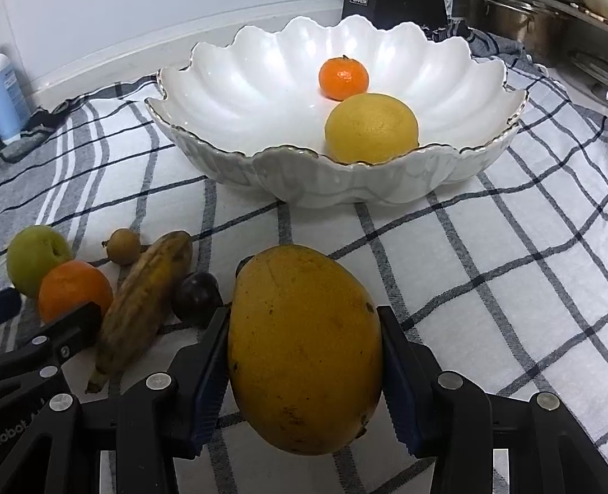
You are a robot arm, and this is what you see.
Operator: Tell me how far into the scene the yellow mango at (x=304, y=349) sits, measured from the camera. Measure in metres. Use a full sentence.
Robot: The distance from the camera to the yellow mango at (x=304, y=349) comes out to 0.087 m.
Operator: Where along the depth axis is the white scalloped bowl at (x=353, y=173), counting from the camera? Measure in metres. Use a full sentence.
Robot: The range from the camera to the white scalloped bowl at (x=353, y=173) is 0.153 m.
Operator: What distance is pixel (x=444, y=335) from the camera at? Measure in metres. Use a full sentence.
Robot: The estimated depth of pixel (x=444, y=335) from the camera is 0.161 m.
Operator: At what distance from the camera does the yellow citrus at (x=370, y=129) appear? Measure in metres. Use a full sentence.
Robot: Seen from the camera, the yellow citrus at (x=370, y=129) lies at a depth of 0.186 m.
Operator: Between pixel (x=67, y=237) and pixel (x=144, y=266), which is further from where the shot was taken? Use a full sentence.
Robot: Of pixel (x=144, y=266) and pixel (x=67, y=237), the one farther from the camera is pixel (x=67, y=237).
Operator: Range to the tangerine at (x=345, y=77)? Measure in metres. Use a full sentence.
Robot: The tangerine at (x=345, y=77) sits 0.283 m from the camera.
Operator: Work out how far pixel (x=375, y=414) is from the camera's viewpoint. Measure in metres. Use a full sentence.
Robot: Along the camera's viewing axis, pixel (x=375, y=414) is 0.139 m out.
Operator: i need the depth for pixel (x=94, y=184)
Measure in metres. Use a full sentence.
Robot: Measured from the camera, pixel (x=94, y=184) is 0.260 m away.
